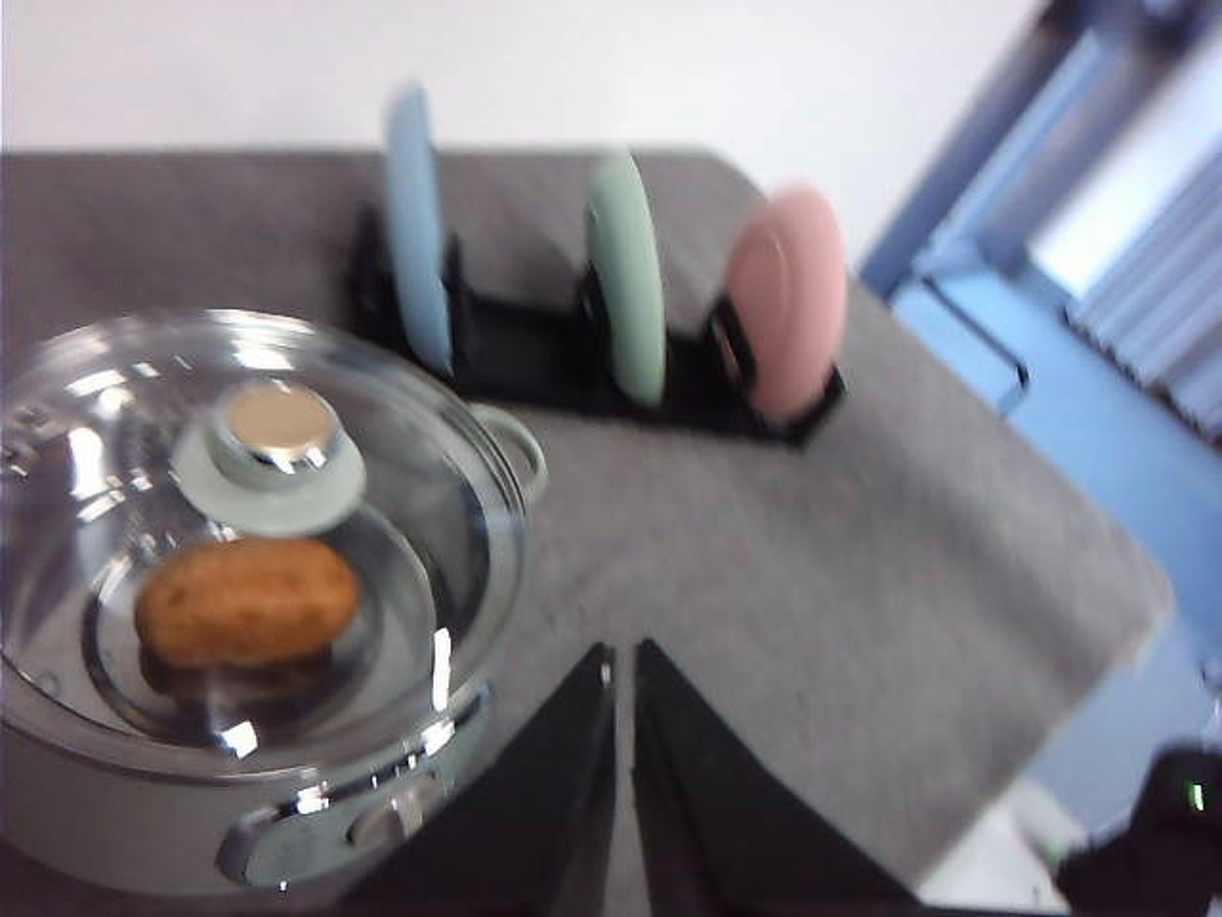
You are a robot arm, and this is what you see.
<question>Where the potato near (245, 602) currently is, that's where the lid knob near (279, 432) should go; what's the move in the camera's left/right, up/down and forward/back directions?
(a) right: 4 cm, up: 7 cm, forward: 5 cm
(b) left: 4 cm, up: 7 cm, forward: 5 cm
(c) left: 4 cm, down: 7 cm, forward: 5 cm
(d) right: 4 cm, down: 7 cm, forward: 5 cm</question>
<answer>c</answer>
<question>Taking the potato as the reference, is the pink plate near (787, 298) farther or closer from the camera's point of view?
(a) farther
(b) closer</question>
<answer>a</answer>
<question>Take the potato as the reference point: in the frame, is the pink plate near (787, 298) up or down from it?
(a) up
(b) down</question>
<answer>a</answer>
